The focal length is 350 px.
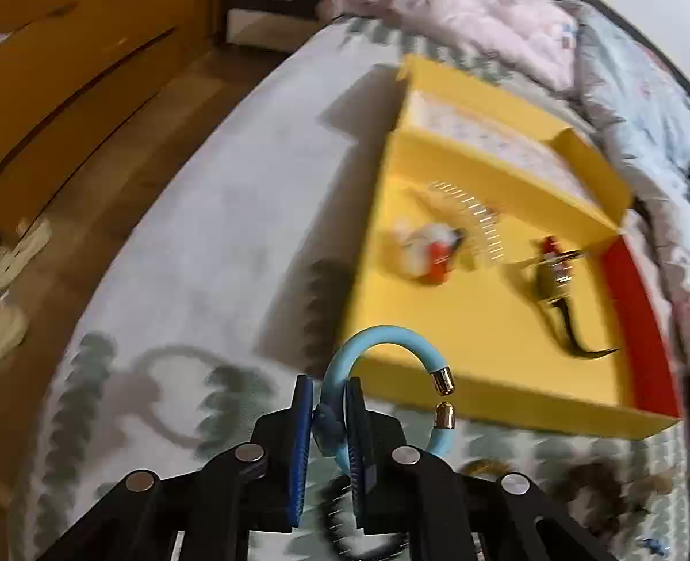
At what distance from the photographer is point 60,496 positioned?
14.0 cm

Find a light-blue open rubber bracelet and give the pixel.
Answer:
(382, 346)

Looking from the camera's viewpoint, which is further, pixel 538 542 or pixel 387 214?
pixel 387 214

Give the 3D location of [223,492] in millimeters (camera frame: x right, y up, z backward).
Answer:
(-25, -44, -61)

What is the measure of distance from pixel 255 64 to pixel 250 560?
164.6 cm

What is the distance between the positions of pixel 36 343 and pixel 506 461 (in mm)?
867

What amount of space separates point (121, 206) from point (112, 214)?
0.031 m

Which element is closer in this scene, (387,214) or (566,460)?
(566,460)

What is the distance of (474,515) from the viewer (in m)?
0.064

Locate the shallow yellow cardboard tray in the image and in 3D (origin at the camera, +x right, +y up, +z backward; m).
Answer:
(494, 406), at (0.100, -0.082, -0.210)

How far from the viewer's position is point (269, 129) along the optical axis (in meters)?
0.376

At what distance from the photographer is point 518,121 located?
0.517 meters

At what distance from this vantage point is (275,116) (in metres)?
0.394

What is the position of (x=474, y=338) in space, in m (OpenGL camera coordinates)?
(0.103, -0.044, -0.267)

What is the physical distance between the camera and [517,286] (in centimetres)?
31.1

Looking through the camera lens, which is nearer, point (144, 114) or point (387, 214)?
point (387, 214)

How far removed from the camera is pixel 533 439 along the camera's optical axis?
0.772 ft

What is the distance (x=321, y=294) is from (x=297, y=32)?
1.406 metres

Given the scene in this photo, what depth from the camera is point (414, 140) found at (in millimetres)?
343
